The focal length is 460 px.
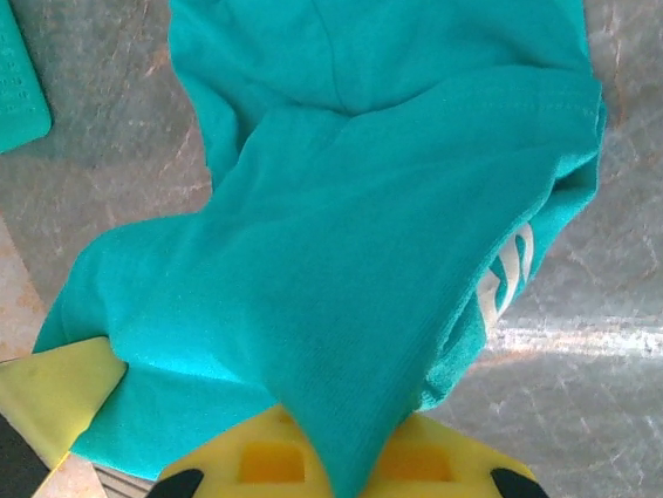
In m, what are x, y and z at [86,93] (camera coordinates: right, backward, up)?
(-0.187, -0.350, 0.119)

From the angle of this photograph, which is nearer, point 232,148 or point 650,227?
point 650,227

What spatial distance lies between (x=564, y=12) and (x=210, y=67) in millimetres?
177

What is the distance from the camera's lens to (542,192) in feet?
0.406

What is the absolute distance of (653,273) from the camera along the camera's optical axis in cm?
17.3

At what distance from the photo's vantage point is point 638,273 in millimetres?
175

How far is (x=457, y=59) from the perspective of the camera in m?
0.179

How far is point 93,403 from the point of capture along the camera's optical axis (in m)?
0.153

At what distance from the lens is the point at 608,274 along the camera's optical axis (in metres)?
0.182

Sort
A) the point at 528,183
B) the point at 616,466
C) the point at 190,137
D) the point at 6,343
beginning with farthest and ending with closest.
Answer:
1. the point at 6,343
2. the point at 190,137
3. the point at 616,466
4. the point at 528,183

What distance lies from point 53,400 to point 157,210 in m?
0.224

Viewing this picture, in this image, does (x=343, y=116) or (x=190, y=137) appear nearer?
(x=343, y=116)

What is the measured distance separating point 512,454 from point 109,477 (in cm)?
61.9

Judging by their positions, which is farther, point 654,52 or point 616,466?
point 616,466

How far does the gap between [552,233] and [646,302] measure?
0.178 ft

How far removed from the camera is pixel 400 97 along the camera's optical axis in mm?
197

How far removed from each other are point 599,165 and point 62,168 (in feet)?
1.379

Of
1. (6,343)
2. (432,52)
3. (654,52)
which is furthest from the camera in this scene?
(6,343)

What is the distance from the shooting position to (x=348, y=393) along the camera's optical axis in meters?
0.077

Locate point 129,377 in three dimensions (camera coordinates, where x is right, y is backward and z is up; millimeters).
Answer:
(-71, -163, -45)

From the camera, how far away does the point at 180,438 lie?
0.478 feet

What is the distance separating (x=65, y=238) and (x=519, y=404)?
439 mm

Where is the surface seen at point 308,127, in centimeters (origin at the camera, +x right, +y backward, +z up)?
(-1.1, -21.4, 5.7)
